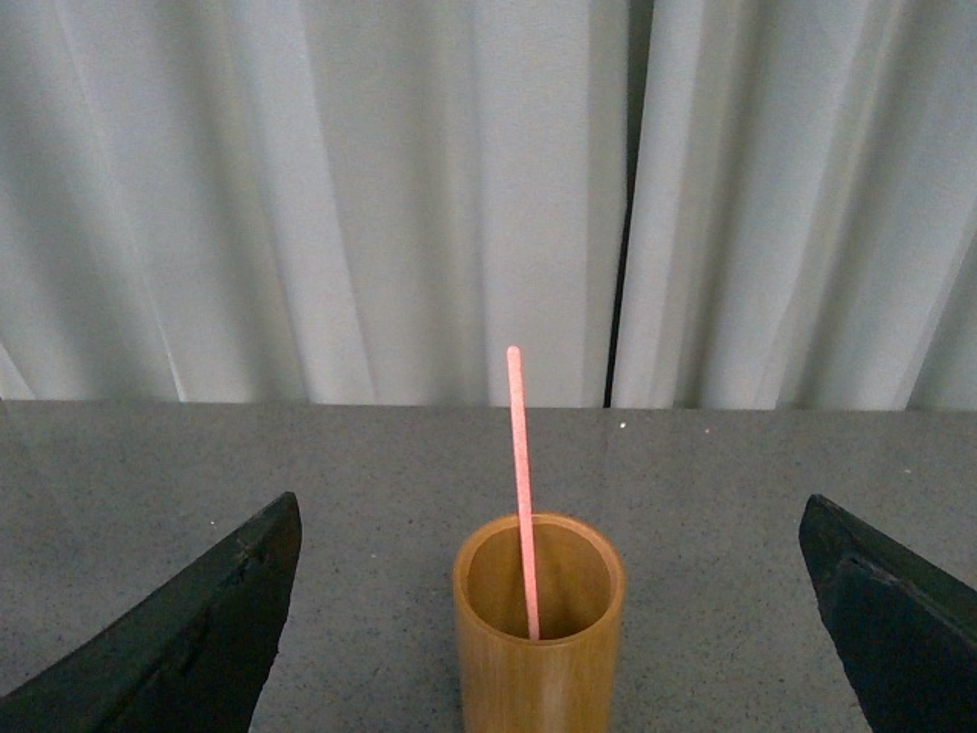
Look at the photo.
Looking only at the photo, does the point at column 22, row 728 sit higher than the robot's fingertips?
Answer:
No.
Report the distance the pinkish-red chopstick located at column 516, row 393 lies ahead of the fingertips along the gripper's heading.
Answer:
18.5cm more.
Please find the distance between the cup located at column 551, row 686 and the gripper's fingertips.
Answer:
The gap is 20.0cm.
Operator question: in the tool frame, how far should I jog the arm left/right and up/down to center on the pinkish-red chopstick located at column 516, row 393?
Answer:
It's 0.5cm to the right and 9.2cm down.
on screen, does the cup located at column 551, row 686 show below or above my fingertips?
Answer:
The cup located at column 551, row 686 appears below the fingertips in the image.
